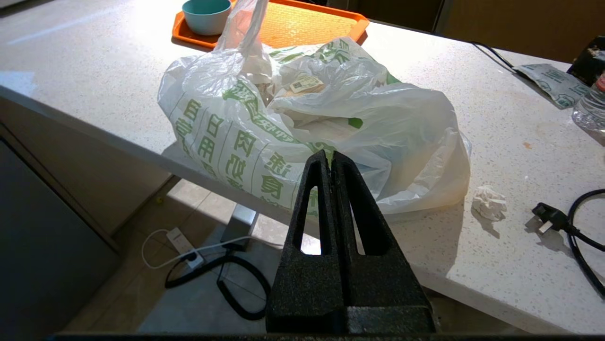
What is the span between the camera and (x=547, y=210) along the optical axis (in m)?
0.37

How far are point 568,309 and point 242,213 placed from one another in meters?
1.11

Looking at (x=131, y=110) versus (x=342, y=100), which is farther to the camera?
(x=131, y=110)

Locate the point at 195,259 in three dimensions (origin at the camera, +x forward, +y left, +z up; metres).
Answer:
(1.175, 0.414, -0.345)

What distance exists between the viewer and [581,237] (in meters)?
0.35

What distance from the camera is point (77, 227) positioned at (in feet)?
3.09

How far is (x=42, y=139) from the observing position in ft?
2.76

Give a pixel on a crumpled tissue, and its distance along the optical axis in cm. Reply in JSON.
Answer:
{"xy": [489, 202], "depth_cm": 37.5}

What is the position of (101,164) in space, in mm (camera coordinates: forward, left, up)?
(1035, 685, 17)

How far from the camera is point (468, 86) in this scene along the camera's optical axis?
57.3cm

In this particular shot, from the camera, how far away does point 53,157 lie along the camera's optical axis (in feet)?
2.89

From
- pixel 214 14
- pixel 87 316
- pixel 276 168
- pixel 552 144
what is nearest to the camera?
pixel 276 168

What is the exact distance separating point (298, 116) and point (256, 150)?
0.10 m

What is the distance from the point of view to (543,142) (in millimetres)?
475

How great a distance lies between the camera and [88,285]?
1050 mm

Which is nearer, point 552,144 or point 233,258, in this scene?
point 552,144

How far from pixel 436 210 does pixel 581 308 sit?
16.8 centimetres

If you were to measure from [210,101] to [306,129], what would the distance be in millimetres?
118
